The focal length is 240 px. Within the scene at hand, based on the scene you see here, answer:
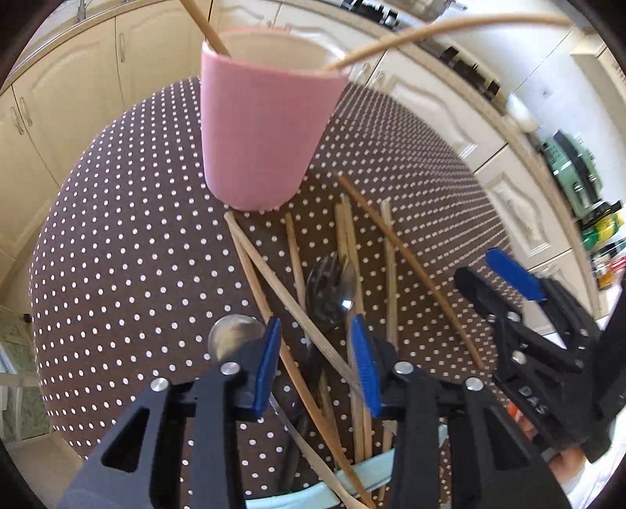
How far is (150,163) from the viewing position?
15.9cm

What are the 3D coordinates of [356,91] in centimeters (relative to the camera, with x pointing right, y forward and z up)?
(6.3, 29.7, 26.0)

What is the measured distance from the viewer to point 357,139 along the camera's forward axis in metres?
0.245

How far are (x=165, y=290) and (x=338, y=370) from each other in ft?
0.410

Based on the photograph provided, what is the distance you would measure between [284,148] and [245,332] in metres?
0.108

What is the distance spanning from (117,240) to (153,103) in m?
0.177

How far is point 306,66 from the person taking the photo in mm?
93

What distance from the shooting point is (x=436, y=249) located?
0.220 metres

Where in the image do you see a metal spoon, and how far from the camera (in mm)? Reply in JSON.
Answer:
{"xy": [333, 290], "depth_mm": 163}

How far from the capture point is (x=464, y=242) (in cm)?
24.2

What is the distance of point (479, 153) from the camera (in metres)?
0.480

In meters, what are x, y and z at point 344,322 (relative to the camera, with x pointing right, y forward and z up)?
(0.020, 0.163, -0.042)

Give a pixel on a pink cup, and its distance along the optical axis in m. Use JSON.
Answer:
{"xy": [266, 137], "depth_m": 0.114}

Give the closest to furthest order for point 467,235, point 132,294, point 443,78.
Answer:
point 132,294, point 467,235, point 443,78

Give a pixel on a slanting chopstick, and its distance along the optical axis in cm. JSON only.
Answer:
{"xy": [309, 325], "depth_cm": 14.9}

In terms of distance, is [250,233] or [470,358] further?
[470,358]

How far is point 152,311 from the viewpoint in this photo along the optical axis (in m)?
0.128

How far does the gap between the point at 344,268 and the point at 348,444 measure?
0.129m

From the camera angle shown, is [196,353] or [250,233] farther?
[250,233]

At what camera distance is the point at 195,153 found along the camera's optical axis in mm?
177
